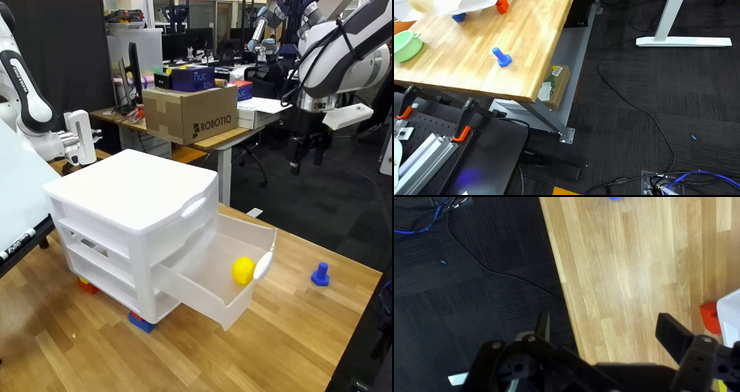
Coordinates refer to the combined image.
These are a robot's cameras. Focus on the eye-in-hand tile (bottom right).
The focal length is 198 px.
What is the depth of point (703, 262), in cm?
40.0
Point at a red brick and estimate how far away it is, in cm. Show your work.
Pixel: (710, 316)
Opposite edges: (707, 302), (712, 333)
Span in pixels = sqrt((712 - 707)^2 + (333 - 302)^2) = 31 px
Actual span: about 6.7 cm
Depth = focal length * actual span / span in pixels = 198 * 6.7 / 31 = 42.8 cm
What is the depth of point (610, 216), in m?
0.379
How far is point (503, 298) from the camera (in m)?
1.298
